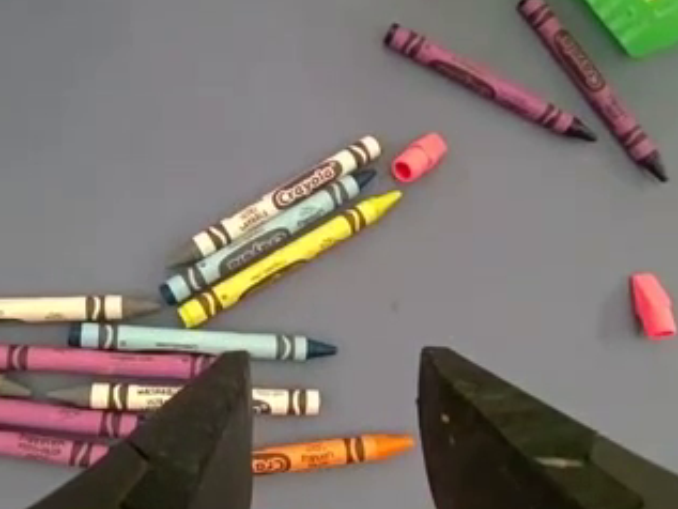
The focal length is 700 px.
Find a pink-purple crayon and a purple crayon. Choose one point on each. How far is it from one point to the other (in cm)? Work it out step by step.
Pink-purple crayon: at (535, 11), depth ≈ 27.4 cm
Purple crayon: at (411, 43), depth ≈ 26.4 cm
Difference across the image ≈ 5.4 cm
Depth difference = 27.4 − 26.4 = 1.0 cm
Distance = √(difference across the image² + depth difference²) = √(5.4² + 1.0²) = 5.5 cm
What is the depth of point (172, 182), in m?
0.251
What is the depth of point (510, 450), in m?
0.072
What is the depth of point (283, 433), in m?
0.242
